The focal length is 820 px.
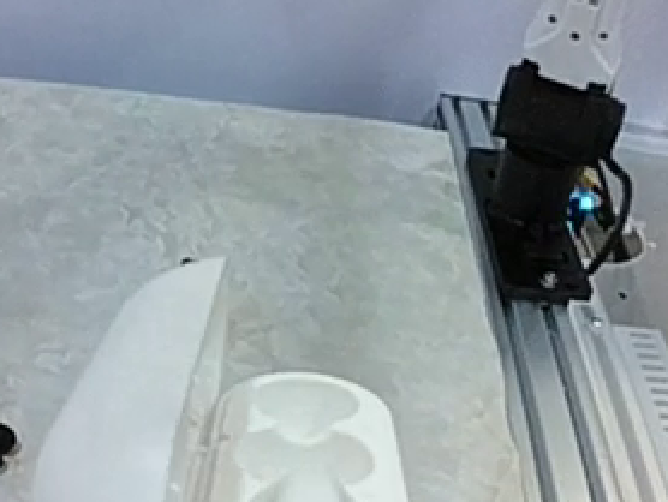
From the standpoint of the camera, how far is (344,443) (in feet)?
0.30

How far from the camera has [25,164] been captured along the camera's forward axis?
1.993ft

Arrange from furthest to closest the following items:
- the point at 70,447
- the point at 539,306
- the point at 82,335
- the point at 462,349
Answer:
the point at 539,306 > the point at 462,349 > the point at 82,335 > the point at 70,447

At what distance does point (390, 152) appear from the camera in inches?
27.60

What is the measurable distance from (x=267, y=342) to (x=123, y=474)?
1.398 ft

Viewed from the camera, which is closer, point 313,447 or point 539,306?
point 313,447

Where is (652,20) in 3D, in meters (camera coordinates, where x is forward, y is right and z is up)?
(0.751, 0.319, 0.225)

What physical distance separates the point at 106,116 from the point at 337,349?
328mm

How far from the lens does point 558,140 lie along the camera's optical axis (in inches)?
21.55

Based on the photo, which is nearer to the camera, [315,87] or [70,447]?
[70,447]

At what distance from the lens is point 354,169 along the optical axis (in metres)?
0.67

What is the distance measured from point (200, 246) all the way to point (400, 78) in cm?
32.7

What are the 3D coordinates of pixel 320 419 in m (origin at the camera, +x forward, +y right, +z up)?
(0.095, -0.001, -0.020)

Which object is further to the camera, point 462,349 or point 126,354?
point 462,349

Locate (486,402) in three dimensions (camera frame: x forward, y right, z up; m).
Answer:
(0.475, 0.090, -0.090)

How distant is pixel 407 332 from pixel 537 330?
91 mm

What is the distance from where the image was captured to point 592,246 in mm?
616

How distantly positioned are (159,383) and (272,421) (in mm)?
20

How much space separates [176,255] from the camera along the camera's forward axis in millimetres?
544

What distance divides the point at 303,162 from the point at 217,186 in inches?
3.20

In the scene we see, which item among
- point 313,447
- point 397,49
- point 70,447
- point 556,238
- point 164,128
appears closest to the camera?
point 70,447

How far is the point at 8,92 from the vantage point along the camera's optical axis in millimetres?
700

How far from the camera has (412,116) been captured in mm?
816
